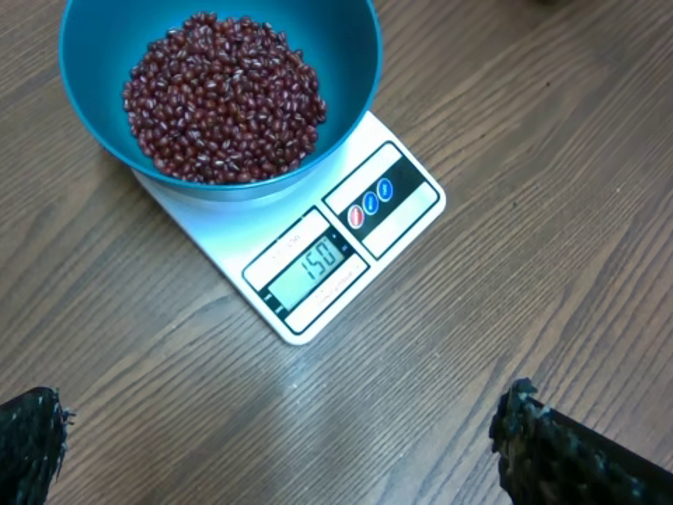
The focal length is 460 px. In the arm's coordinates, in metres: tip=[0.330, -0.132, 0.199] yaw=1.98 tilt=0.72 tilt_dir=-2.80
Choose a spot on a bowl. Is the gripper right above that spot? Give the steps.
Bowl: at (103, 97)
Going straight down, the gripper lands at: (266, 390)
Gap right in the image ≈ -0.098 m
Gap up in the image ≈ 0.162 m
Image right, in the arm's axes = (cos(yaw), sin(yaw)) = (cos(1.98), sin(1.98)) = (-0.398, 0.917)
Image up, in the arm's axes = (-sin(yaw), cos(yaw)) = (-0.917, -0.398)
Move = gap right * image right + gap up * image up = -0.098 * (-0.398, 0.917) + 0.162 * (-0.917, -0.398) = (-0.110, -0.154) m
Goal = tip + move = (0.330, -0.132) + (-0.110, -0.154) = (0.220, -0.286) m
Length of the move = sqrt((-0.110)^2 + (-0.154)^2) = 0.189 m
Lined up (within 0.02 m)? 0.189 >= 0.02, so no
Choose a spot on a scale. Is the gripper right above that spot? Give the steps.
Scale: at (398, 211)
Going straight down, the gripper lands at: (266, 390)
Gap right in the image ≈ 0.088 m
Gap up in the image ≈ 0.118 m
Image right, in the arm's axes = (cos(yaw), sin(yaw)) = (cos(1.98), sin(1.98)) = (-0.398, 0.917)
Image up, in the arm's axes = (-sin(yaw), cos(yaw)) = (-0.917, -0.398)
Move = gap right * image right + gap up * image up = 0.088 * (-0.398, 0.917) + 0.118 * (-0.917, -0.398) = (-0.143, 0.034) m
Goal = tip + move = (0.330, -0.132) + (-0.143, 0.034) = (0.187, -0.098) m
Length of the move = sqrt((-0.143)^2 + 0.034^2) = 0.147 m
Lined up (within 0.02 m)? 0.147 >= 0.02, so no
